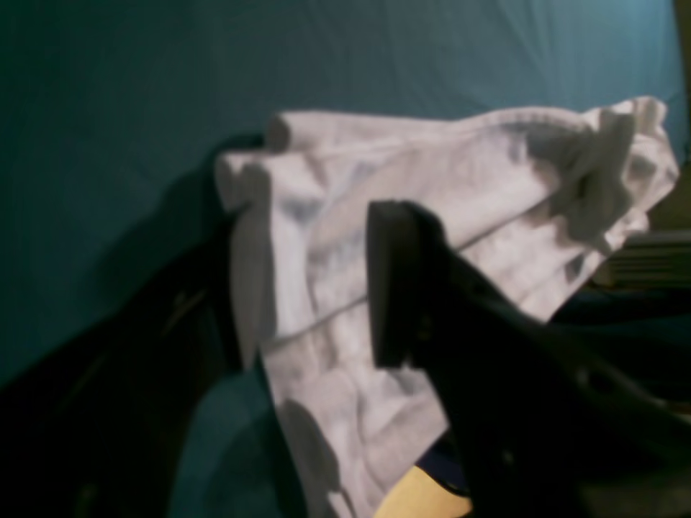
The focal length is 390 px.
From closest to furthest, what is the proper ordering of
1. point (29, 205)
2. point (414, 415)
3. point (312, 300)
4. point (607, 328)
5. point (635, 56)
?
point (29, 205), point (312, 300), point (414, 415), point (635, 56), point (607, 328)

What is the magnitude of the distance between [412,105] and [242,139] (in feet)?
0.441

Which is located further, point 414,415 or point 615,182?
point 615,182

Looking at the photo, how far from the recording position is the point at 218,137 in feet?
0.567

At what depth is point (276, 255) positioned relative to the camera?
153 millimetres

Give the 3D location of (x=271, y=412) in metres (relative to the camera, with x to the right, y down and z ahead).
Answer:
(-0.036, 0.074, 0.187)

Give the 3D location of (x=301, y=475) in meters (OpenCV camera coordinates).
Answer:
(-0.022, 0.106, 0.189)

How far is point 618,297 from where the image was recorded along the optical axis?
1092mm

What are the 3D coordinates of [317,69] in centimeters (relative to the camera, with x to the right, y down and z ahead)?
(-1.6, -10.2, 21.1)

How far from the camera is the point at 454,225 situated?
0.278m

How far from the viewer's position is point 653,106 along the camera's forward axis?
0.576 meters

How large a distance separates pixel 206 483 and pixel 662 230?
1.146 metres

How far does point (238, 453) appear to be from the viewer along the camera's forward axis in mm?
176

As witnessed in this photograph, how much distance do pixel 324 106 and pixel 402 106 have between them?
0.223 feet

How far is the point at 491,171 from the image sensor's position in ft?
1.031

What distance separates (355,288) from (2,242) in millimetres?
148

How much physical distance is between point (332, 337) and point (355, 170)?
87 mm

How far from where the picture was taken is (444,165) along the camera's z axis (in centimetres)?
25.9

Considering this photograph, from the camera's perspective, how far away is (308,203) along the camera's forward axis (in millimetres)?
163

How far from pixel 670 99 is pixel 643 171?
736mm

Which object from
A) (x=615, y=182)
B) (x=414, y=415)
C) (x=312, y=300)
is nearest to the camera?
(x=312, y=300)

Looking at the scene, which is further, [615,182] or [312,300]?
[615,182]

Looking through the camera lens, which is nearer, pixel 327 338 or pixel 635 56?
pixel 327 338
